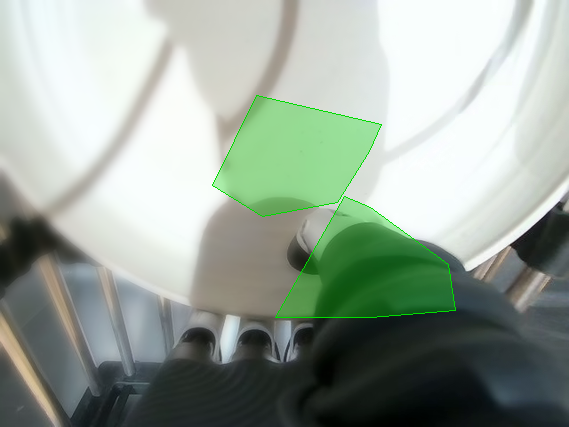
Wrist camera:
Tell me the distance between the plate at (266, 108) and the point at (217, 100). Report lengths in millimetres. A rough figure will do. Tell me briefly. They're about 20 millimeters apart.
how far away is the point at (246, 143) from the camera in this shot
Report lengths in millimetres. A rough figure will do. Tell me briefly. Its depth is about 116 millimeters.
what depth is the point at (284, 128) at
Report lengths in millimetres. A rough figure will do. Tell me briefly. Approximately 115 millimeters.
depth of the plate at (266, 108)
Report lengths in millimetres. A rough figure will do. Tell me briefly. Depth: 113 millimeters.
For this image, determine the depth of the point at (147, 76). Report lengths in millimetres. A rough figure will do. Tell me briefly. The camera is 105 millimeters from the point at (147, 76).
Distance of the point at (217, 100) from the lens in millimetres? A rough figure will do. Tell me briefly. Around 111 millimeters.
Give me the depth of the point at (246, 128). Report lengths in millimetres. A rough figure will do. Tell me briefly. It's 114 millimeters away.
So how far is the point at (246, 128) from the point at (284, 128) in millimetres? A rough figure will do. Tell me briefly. The distance is about 16 millimeters.
